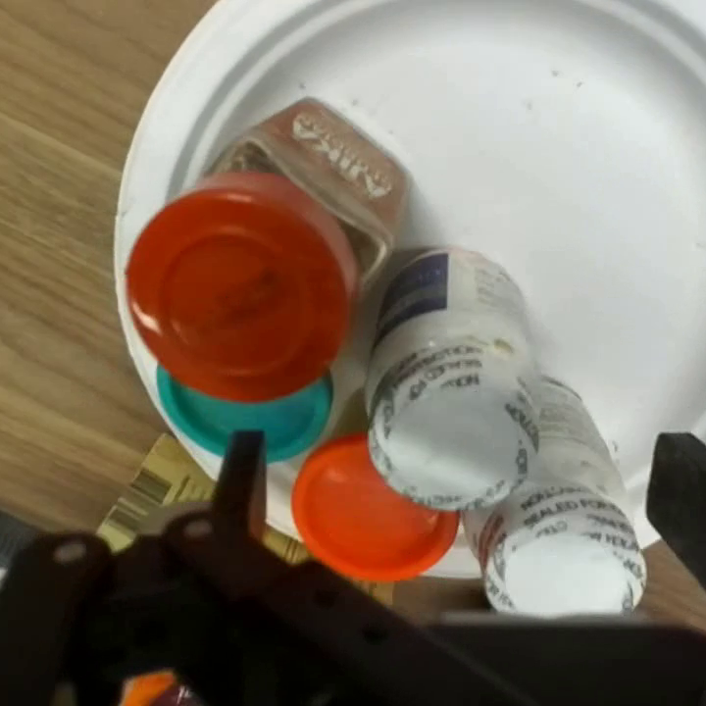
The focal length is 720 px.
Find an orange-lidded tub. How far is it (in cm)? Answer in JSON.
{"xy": [370, 521], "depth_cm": 21.8}
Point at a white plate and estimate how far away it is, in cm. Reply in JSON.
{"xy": [664, 196], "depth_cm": 21.4}
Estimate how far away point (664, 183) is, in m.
0.21
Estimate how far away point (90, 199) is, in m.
0.24
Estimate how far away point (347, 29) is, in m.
0.20
